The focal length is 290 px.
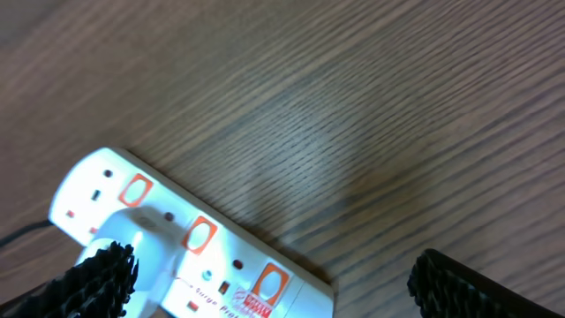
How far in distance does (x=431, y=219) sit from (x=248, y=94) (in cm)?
15.1

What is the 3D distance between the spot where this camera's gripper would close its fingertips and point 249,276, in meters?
0.092

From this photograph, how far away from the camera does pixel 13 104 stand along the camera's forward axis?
0.801 ft

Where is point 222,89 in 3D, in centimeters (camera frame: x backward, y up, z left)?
(-21.3, 5.0, 4.2)

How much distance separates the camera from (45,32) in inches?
9.54

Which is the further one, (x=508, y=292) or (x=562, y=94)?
(x=562, y=94)

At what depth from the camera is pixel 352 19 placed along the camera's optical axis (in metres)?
0.199

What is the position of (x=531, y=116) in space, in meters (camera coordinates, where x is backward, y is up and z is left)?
(-0.178, 0.026, -0.158)

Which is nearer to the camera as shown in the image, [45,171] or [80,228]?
[80,228]

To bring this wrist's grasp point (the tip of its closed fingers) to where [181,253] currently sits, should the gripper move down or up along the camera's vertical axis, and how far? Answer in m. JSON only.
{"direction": "down", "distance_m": 0.026}

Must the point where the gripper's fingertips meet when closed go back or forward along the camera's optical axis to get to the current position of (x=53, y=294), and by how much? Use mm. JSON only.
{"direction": "back", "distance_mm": 32}

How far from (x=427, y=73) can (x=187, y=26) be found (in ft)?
0.586

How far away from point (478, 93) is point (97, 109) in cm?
28.0

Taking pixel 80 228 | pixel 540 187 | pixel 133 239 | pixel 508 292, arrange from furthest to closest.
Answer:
pixel 80 228 → pixel 540 187 → pixel 133 239 → pixel 508 292

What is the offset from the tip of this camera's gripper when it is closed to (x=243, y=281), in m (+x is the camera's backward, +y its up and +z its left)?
(-0.081, -0.042, 0.022)

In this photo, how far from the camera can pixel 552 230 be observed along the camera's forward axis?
0.568 feet

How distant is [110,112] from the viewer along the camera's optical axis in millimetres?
228

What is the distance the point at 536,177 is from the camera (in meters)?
0.176

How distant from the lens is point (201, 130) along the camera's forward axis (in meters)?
0.214

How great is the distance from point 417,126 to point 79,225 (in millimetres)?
240

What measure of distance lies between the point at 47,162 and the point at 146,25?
0.459 feet

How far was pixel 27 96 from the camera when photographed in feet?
0.794

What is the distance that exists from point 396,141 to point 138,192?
6.99 inches

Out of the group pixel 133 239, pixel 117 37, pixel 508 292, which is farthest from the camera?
pixel 117 37

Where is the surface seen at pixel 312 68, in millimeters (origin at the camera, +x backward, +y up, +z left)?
(-202, 63, -23)

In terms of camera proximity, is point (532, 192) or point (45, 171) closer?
point (532, 192)

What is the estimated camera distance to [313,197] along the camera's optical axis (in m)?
0.197
